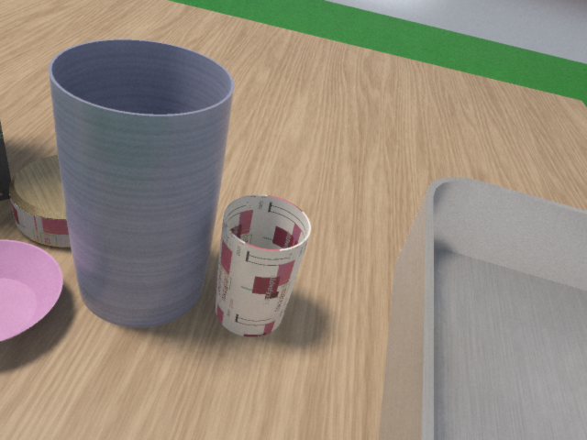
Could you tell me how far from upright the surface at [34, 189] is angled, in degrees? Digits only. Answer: 90
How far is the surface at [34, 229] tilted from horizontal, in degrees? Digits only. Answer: 90
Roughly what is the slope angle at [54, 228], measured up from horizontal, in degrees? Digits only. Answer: 90
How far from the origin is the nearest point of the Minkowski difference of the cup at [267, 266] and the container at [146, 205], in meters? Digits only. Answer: 0.006
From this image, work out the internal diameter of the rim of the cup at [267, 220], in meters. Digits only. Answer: 0.053
